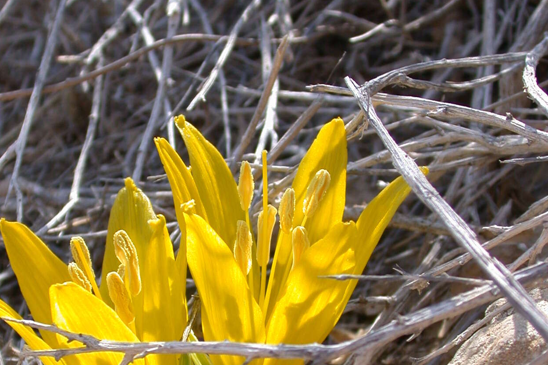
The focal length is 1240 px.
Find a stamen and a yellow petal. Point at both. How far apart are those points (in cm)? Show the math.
Stamen: pixel (128, 261), depth ~ 25.7 cm
Yellow petal: pixel (331, 201), depth ~ 27.2 cm
Offset in the image plane ~ 4.6 cm
Depth offset = 27.2 - 25.7 = 1.5 cm
Straight-line distance = sqrt(offset in the image plane**2 + depth offset**2) = sqrt(4.6**2 + 1.5**2) = 4.8 cm
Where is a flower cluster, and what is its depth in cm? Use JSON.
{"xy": [220, 289], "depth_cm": 24.9}
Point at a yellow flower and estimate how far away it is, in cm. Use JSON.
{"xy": [249, 264], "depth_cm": 26.5}
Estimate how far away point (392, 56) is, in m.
0.390
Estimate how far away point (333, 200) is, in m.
0.272
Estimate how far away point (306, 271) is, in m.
0.254
